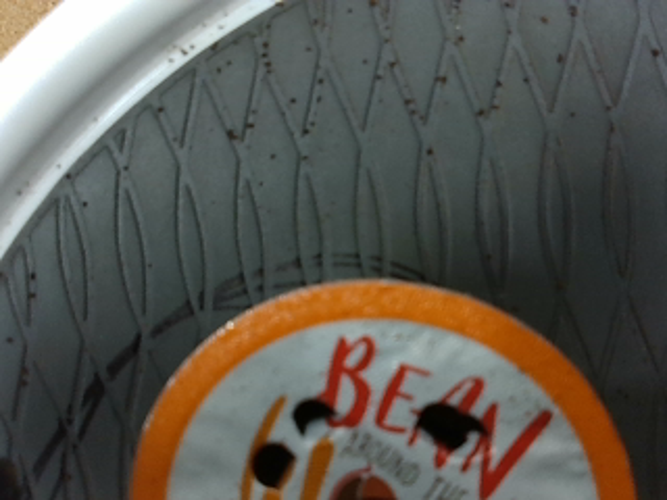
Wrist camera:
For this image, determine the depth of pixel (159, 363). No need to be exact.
Roughly 0.11 m.
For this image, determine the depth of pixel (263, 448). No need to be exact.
Roughly 0.07 m.
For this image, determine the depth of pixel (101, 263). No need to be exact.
Roughly 0.11 m.
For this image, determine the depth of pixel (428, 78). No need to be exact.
Roughly 0.10 m.
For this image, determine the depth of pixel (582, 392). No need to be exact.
Roughly 0.06 m.
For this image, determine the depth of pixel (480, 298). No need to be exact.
Roughly 0.11 m.
